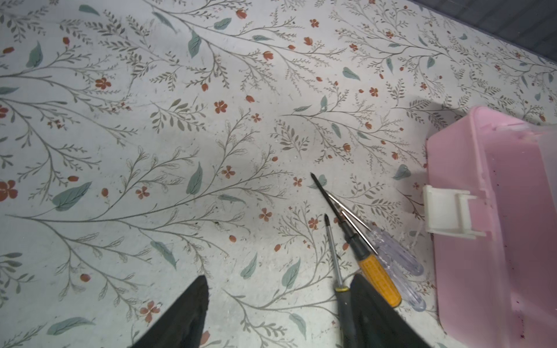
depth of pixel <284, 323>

19.8 cm or so.

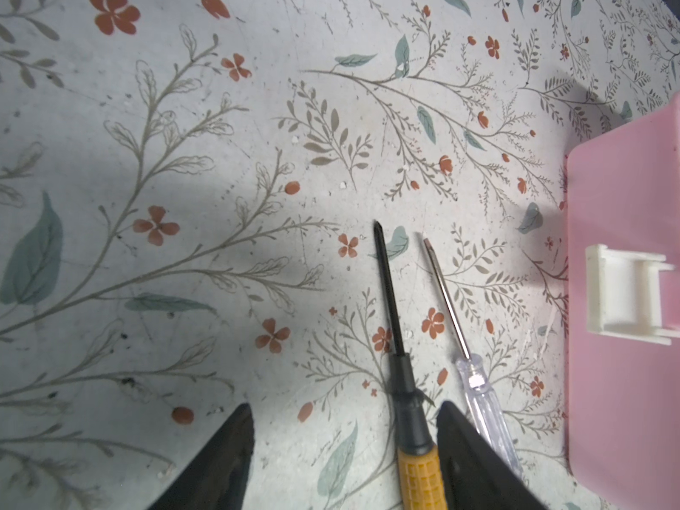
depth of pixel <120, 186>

10.9 cm or so.

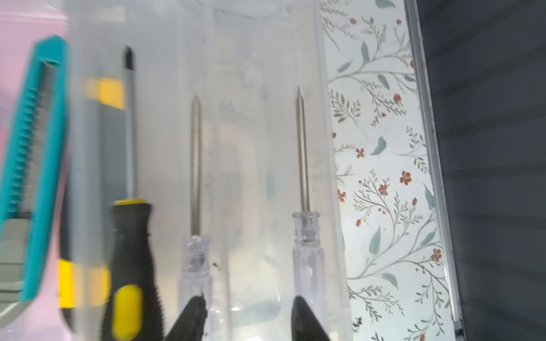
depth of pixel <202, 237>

12.2 cm or so.

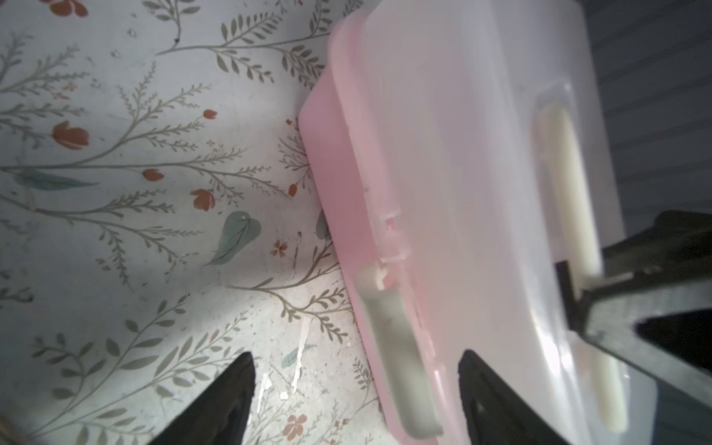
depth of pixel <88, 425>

10.5 cm or so.

